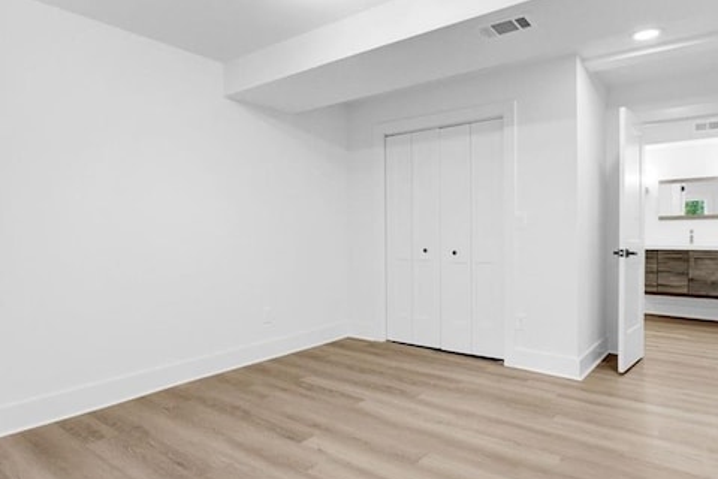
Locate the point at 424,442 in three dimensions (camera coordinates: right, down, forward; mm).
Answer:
(355, 1108, 2587)

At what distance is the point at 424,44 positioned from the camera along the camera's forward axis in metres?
3.00

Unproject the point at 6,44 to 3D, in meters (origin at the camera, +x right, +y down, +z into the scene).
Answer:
(-2.09, -1.16, 2.83)

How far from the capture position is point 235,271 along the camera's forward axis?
163 inches

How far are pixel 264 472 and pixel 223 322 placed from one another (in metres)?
1.91

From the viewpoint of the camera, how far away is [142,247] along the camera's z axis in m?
3.48

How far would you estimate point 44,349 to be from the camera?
117 inches

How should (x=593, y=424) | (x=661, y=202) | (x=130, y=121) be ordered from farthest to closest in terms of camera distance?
(x=661, y=202)
(x=130, y=121)
(x=593, y=424)

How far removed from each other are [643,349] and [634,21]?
3116 millimetres

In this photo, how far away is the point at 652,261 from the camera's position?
633 centimetres

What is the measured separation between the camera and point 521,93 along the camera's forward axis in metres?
3.96

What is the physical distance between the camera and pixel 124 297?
11.1ft

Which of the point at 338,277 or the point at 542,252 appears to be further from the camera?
the point at 338,277

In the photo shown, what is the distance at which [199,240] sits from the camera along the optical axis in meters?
3.86

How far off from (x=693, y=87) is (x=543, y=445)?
3.37 metres

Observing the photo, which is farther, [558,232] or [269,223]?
[269,223]

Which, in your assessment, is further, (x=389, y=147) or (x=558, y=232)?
(x=389, y=147)

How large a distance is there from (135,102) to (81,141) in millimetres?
496

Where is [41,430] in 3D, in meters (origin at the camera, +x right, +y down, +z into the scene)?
(-1.90, 1.14, 2.82)

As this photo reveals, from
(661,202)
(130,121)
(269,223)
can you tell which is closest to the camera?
(130,121)

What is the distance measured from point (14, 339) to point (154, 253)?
1021 mm

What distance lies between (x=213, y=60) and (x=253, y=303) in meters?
2.09

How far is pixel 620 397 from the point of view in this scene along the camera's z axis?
3228 mm
